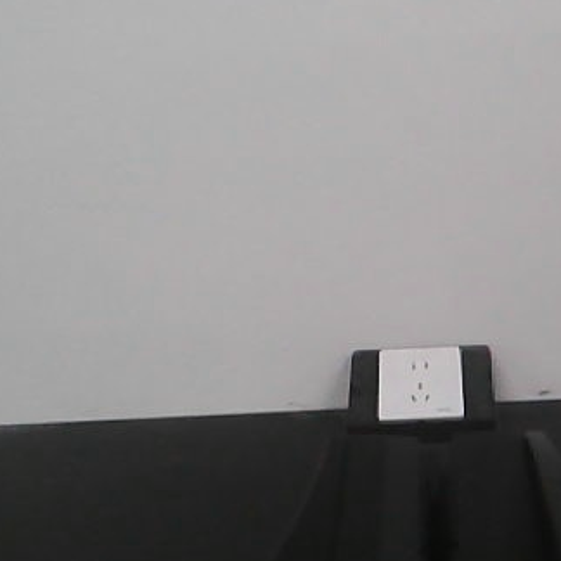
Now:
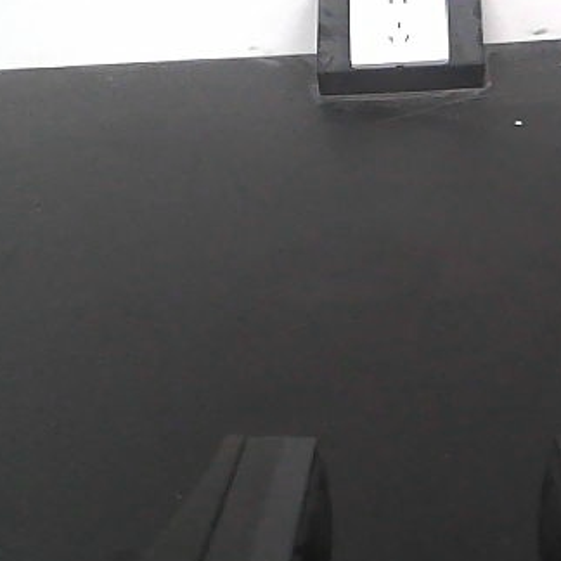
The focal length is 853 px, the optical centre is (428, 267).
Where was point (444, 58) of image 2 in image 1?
[459, 414]
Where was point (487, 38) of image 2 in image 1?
[498, 398]
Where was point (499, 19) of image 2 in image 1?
[509, 382]
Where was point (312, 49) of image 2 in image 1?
[344, 405]
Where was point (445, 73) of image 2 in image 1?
[461, 427]
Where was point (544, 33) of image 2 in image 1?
[548, 394]
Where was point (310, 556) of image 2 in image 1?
on the gripper
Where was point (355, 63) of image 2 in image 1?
[382, 418]
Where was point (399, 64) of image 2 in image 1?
[420, 420]
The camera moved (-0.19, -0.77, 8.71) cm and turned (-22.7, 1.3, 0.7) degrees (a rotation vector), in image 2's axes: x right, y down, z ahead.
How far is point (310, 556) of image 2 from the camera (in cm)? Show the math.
In image 1: it moves with the camera, so can't triangulate
Estimated depth ≈ 10.1 cm
